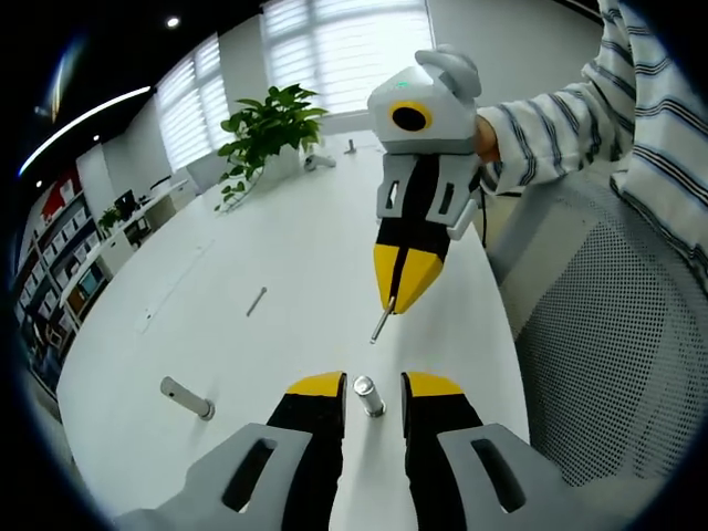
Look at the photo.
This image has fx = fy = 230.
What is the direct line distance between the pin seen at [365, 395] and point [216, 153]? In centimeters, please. 152.3 cm
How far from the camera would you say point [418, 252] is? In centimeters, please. 15.5 cm
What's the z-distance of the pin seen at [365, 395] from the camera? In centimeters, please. 13.3 cm
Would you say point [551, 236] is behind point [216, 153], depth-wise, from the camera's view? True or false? false
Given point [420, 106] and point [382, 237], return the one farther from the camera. point [382, 237]
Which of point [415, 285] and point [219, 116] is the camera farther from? point [219, 116]
